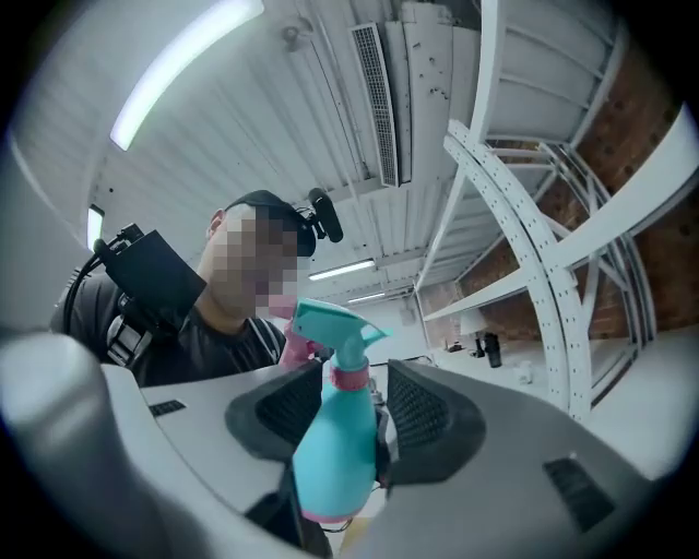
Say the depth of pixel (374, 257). ~11.3ft.
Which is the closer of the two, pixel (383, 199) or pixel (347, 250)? Pixel (383, 199).
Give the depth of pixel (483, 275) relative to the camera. ~5.0ft.
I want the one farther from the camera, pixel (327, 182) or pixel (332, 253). Pixel (332, 253).
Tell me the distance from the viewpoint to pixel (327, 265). ~11.6ft.
